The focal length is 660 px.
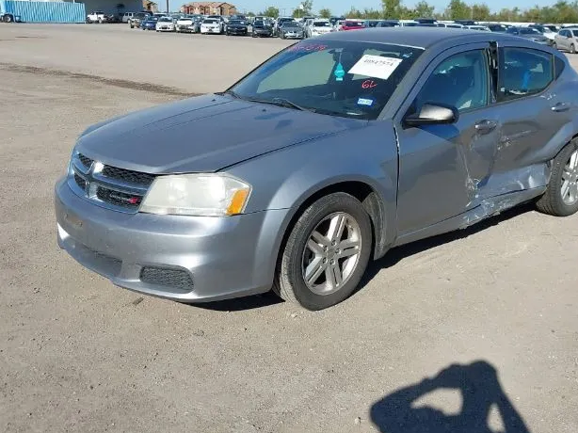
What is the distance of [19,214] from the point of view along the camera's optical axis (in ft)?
19.4

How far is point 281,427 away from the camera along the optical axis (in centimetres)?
303

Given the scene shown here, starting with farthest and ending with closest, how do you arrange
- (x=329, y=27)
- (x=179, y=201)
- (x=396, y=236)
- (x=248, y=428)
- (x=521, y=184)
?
(x=329, y=27) > (x=521, y=184) > (x=396, y=236) > (x=179, y=201) > (x=248, y=428)

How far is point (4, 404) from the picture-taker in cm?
317

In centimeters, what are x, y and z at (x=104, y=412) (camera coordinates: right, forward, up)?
(-85, 312, -90)

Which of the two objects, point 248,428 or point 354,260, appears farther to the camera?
point 354,260

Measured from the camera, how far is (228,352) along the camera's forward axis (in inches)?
144

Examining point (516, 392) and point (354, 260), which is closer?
point (516, 392)

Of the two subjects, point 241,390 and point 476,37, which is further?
point 476,37

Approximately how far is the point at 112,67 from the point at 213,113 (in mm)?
18280

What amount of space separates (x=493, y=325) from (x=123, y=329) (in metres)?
2.18

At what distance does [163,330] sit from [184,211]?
2.52ft

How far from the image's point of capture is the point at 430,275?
4667 mm

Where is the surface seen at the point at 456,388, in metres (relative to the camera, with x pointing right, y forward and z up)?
(0.84, 3.32, -0.87)

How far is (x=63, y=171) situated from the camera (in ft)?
24.2

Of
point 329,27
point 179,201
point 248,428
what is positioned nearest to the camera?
point 248,428

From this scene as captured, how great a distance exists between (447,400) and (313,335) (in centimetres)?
91

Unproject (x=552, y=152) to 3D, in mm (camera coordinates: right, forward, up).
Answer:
(2243, 5556, 550)

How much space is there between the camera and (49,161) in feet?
25.9

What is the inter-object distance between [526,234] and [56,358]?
385 cm

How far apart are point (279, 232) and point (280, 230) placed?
0.05 ft

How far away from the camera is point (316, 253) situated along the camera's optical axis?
13.0 ft

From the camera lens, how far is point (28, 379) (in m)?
3.37
